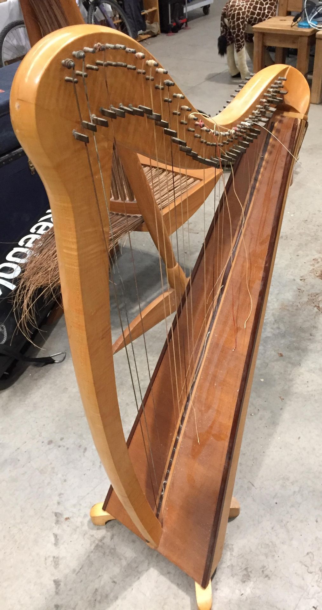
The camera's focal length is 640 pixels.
How far does the light maple wood frame near (87, 235) lie from the point of view of this shot?
Options: 0.59 m | 0.84 m | 1.18 m
1.18 m
Tell me the distance from the camera to the wooden stool near (282, 41).
Options: 2.73 m | 7.57 m | 4.54 m
4.54 m
distance from camera to the spot at (273, 176)?
Options: 2.27 m | 0.28 m | 0.57 m | 1.13 m
2.27 m
